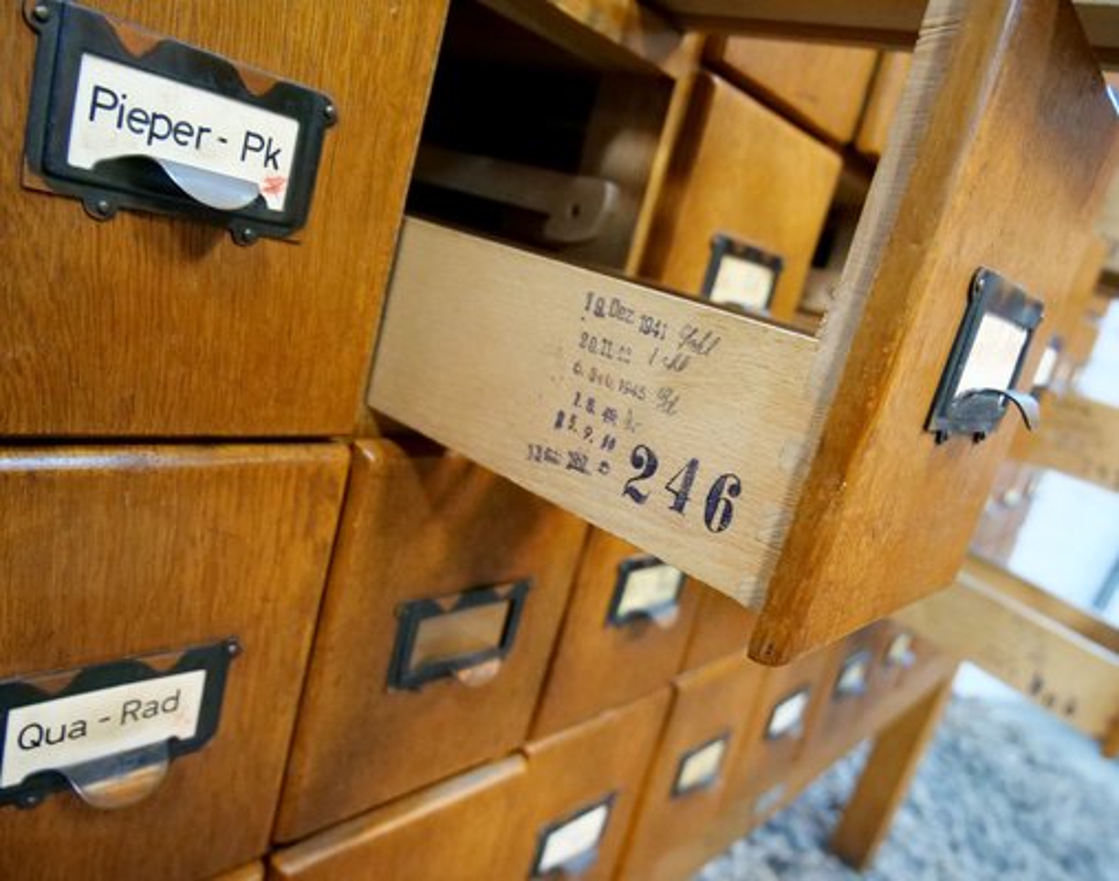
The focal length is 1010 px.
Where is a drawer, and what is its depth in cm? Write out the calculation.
Location: (426, 631)
Endpoints: (294, 838), (492, 476)
Apparent size = sqrt((492 - 294)**2 + (838 - 476)**2) = 413 px
True size ~ 17.2 cm
Distance = focal length * true size / apparent size = 1010 * 17.2 / 413 = 42.1 cm
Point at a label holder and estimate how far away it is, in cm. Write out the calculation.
Location: (963, 349)
Endpoints: (965, 432), (1007, 280)
Apparent size = sqrt((1007 - 965)**2 + (432 - 280)**2) = 158 px
True size ~ 4.5 cm
Distance = focal length * true size / apparent size = 1010 * 4.5 / 158 = 28.8 cm
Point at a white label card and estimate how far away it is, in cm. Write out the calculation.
Location: (179, 131)
Endpoints: (75, 100), (289, 164)
Apparent size = sqrt((289 - 75)**2 + (164 - 100)**2) = 223 px
True size ~ 6.2 cm
Distance = focal length * true size / apparent size = 1010 * 6.2 / 223 = 28.1 cm
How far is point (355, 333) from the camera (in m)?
0.345
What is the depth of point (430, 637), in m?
0.433
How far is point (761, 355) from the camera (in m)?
0.265
